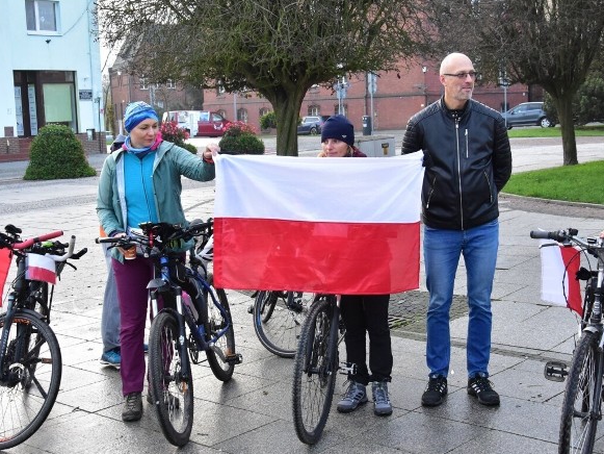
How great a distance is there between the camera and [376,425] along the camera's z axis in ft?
16.7

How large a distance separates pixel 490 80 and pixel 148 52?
1282 centimetres

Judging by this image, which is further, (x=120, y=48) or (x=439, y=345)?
(x=120, y=48)

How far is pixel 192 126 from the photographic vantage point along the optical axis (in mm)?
59769

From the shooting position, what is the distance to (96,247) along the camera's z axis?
12.3 m

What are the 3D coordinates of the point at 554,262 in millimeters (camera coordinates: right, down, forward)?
(1371, 195, 4645)

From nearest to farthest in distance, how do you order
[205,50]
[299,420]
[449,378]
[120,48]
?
[299,420], [449,378], [205,50], [120,48]

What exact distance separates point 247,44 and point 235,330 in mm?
3912

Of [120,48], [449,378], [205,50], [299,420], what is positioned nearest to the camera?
[299,420]

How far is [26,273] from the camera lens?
5189mm

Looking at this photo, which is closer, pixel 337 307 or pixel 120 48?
pixel 337 307

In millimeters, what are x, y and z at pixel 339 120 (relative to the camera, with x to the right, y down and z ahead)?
(233, -662, 5354)

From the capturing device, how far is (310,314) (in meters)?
4.87

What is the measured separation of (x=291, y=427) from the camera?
16.8 feet

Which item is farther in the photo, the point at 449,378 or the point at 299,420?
the point at 449,378

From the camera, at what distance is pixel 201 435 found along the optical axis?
5.06 metres

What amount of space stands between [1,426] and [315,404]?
1866 millimetres

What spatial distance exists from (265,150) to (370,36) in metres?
25.5

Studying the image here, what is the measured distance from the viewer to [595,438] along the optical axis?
14.3 feet

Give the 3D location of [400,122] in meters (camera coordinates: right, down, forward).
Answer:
(7.07, -7.48, 61.47)

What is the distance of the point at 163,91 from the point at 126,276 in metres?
63.0

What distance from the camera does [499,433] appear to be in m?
4.82

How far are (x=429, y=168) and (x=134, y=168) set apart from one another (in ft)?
5.96
